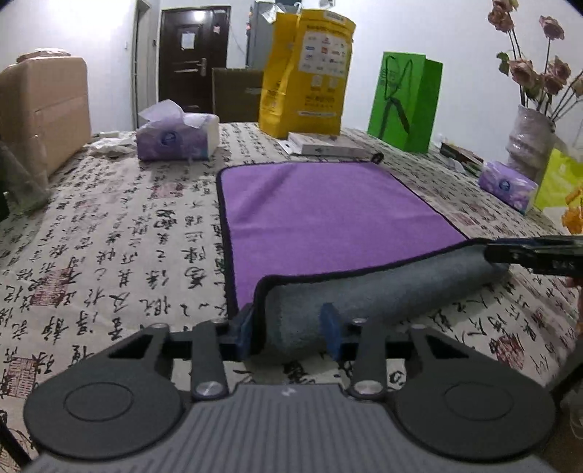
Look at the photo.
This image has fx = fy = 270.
How far off is the green bag at (x=404, y=102) from whoever took this picture?
[A] 113.8 cm
[B] 59.3 cm
[C] 218.5 cm
[D] 419.5 cm
Answer:
[B] 59.3 cm
Given 30 cm, is the yellow bag at (x=306, y=73) nearer the camera than that?
[A] Yes
[B] No
Answer:
[B] No
Please determine whether the tablecloth at (x=109, y=237) is closer to the camera than the tissue box at (x=178, y=136).
[A] Yes
[B] No
Answer:
[A] Yes
Looking at this photo, what's the depth of the flat white box at (x=324, y=145)?
[A] 48.1 cm
[B] 21.9 cm
Answer:
[A] 48.1 cm
